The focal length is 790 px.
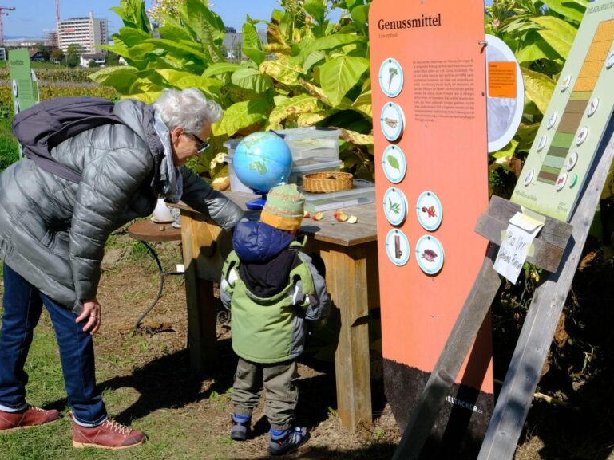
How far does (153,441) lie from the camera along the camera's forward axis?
154 inches

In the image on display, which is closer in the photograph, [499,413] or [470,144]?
[499,413]

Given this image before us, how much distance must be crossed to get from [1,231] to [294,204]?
50.9 inches

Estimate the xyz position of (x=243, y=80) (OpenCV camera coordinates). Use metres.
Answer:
(-0.39, -0.93, 4.91)

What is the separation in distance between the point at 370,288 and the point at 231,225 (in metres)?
0.75

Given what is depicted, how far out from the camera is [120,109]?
3.45 meters

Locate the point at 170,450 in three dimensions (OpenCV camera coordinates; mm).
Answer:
(-648, 1051, 3800)

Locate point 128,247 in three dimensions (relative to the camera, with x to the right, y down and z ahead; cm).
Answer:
(-165, 16, 744)

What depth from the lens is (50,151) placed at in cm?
349

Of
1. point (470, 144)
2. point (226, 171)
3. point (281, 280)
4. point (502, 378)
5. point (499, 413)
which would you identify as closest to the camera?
point (499, 413)

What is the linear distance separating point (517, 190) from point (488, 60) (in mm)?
509

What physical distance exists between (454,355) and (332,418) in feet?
4.86

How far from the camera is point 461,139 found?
2876mm

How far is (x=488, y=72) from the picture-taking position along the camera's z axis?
110 inches

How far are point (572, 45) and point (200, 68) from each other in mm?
3549

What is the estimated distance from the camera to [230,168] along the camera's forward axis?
468 cm

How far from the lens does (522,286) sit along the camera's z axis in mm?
4273

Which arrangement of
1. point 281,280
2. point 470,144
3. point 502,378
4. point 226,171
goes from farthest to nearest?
point 226,171
point 502,378
point 281,280
point 470,144

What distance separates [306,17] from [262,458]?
3355 millimetres

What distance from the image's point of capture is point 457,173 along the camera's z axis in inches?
116

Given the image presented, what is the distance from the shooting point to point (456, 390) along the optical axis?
317 centimetres

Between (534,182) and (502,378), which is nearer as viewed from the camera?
(534,182)

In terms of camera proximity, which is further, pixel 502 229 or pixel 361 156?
pixel 361 156
